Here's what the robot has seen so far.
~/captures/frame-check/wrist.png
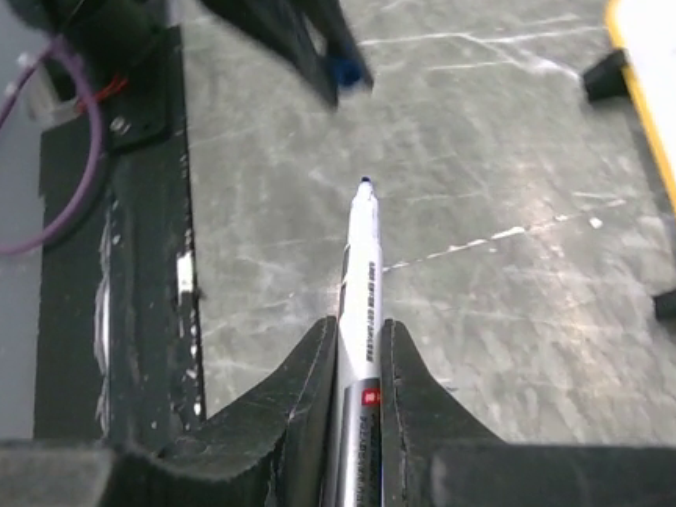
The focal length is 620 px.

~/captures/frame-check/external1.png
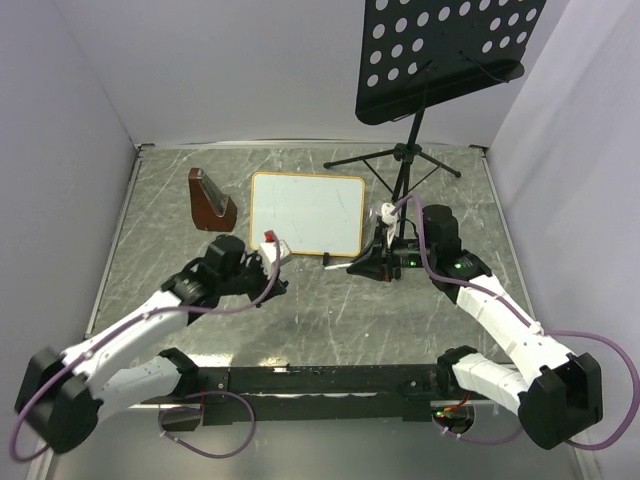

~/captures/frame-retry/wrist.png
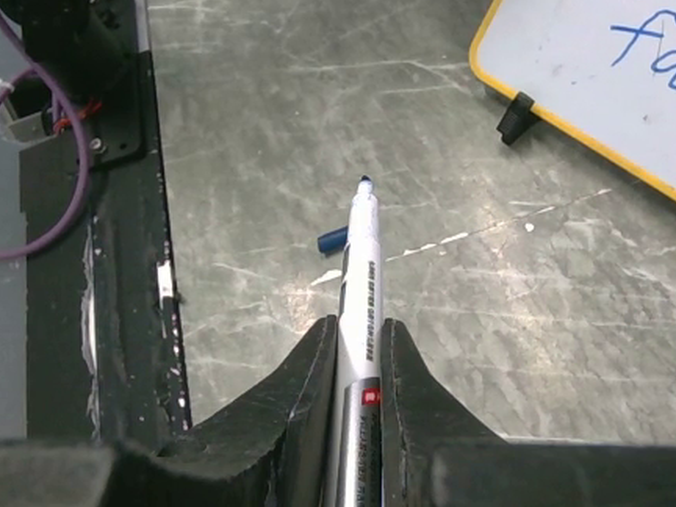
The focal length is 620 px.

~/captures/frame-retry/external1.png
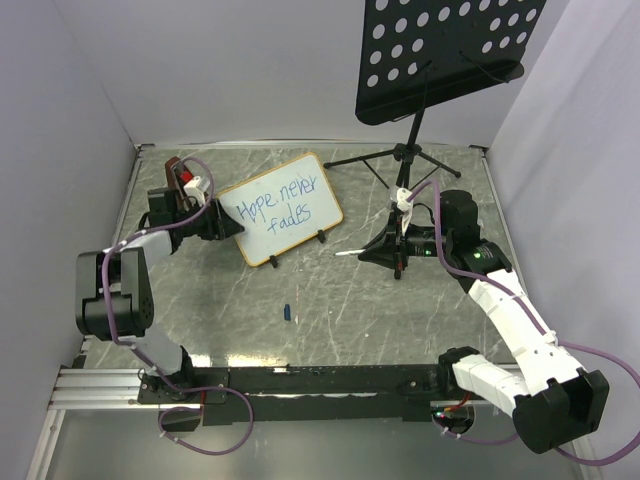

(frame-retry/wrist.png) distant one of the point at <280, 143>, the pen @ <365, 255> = the point at <280, 143>
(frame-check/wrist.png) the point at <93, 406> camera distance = 401 millimetres
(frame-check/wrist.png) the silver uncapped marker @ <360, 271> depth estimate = 149 millimetres
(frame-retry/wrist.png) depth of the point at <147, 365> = 440 millimetres
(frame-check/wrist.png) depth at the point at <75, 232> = 466 millimetres
